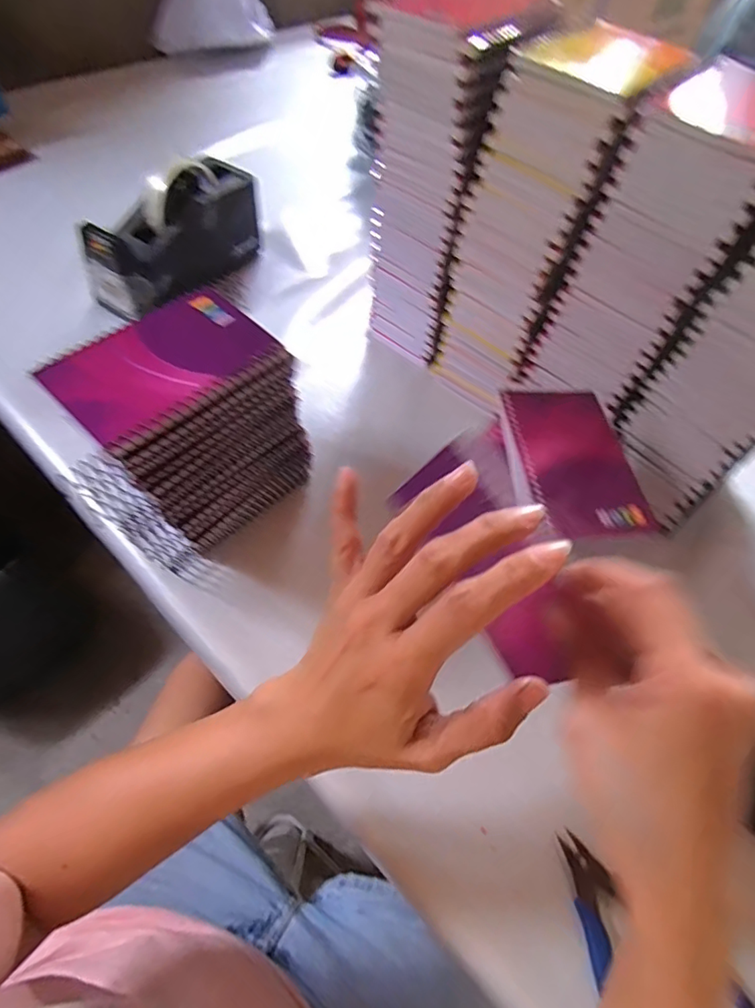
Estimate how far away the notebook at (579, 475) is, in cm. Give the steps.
Edges: (501, 394), (658, 529)
Actual span ≈ 14.6 cm
Apparent span = sqrt((658 - 501)^2 + (529 - 394)^2) = 207 px
Focal length ≈ 530 px
Depth = focal length * actual span / apparent span = 530 * 14.6 / 207 = 37.4 cm
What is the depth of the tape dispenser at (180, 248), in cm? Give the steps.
Edges: (86, 274), (256, 192)
Actual span ≈ 20.5 cm
Apparent span = sqrt((256 - 86)^2 + (274 - 192)^2) = 189 px
Depth = focal length * actual span / apparent span = 530 * 20.5 / 189 = 57.5 cm
